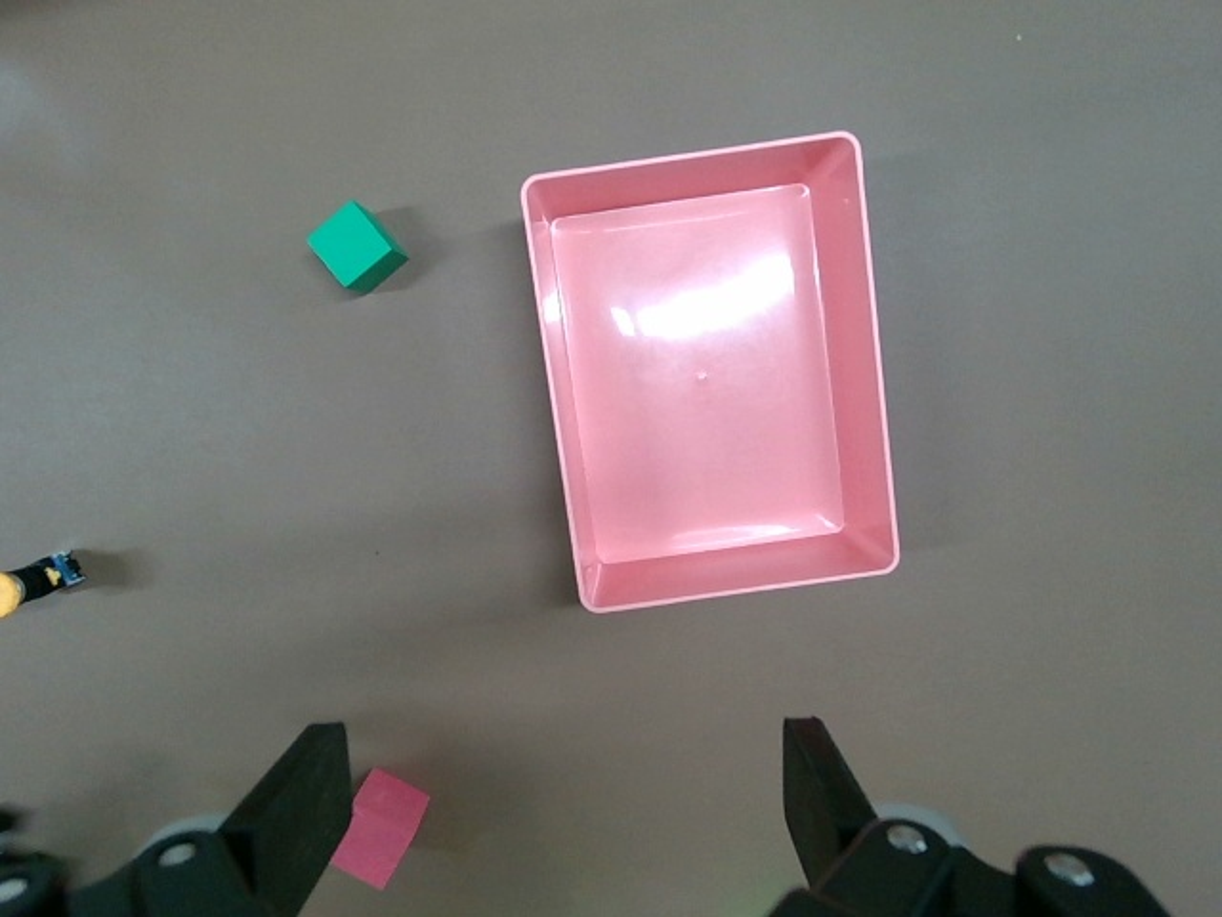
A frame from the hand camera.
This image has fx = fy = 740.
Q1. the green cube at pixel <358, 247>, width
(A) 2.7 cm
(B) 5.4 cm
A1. B

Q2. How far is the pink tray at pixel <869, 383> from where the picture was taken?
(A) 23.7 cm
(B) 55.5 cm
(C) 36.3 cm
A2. B

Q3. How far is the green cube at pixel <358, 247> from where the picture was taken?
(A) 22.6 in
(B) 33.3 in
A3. A

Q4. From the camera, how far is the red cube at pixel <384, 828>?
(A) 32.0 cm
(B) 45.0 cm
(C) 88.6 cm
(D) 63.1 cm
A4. D

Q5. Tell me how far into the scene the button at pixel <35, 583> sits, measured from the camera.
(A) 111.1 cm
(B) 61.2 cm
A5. B

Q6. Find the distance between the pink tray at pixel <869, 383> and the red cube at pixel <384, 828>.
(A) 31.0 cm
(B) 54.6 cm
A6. B

